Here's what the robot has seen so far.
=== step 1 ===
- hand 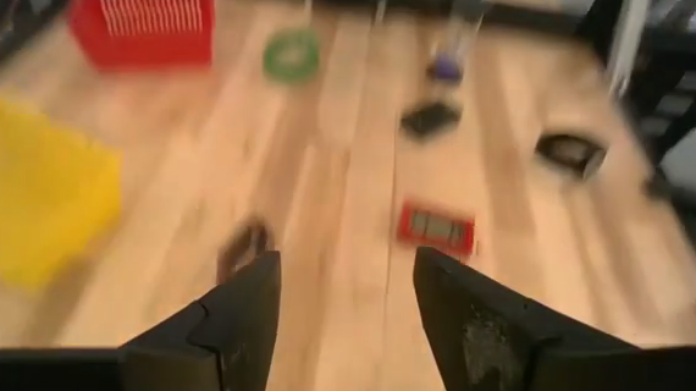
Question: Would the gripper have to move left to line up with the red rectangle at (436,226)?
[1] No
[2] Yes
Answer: 1

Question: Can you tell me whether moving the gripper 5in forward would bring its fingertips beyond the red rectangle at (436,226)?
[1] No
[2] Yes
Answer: 1

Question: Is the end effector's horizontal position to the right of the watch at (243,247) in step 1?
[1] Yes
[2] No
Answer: 1

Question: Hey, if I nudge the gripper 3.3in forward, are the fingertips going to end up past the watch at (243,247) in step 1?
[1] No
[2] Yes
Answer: 1

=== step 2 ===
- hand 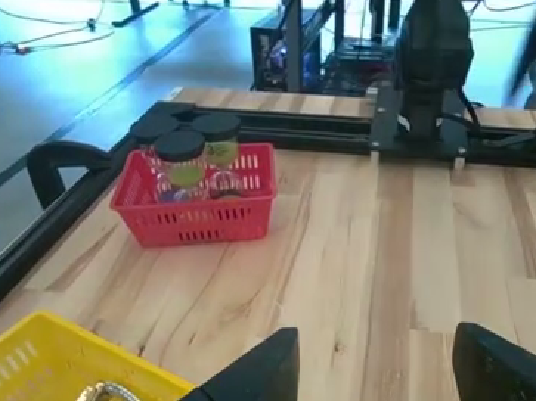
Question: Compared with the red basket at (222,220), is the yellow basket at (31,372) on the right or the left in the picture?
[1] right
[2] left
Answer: 2

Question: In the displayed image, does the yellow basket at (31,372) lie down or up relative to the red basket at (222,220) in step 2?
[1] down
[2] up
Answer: 1

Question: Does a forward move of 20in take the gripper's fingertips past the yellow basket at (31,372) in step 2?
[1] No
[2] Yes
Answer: 2

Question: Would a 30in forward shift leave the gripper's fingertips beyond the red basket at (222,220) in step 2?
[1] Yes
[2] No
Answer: 1

